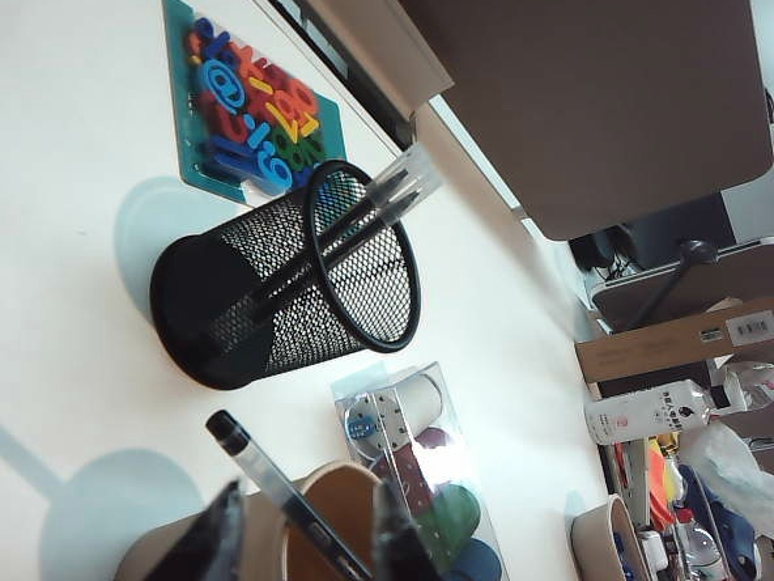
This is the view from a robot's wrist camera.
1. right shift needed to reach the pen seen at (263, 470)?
no
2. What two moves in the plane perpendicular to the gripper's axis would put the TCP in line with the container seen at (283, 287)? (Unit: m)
Go 0.027 m left and 0.045 m down.
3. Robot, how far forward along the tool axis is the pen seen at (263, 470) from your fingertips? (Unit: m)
0.053 m along the approach axis.
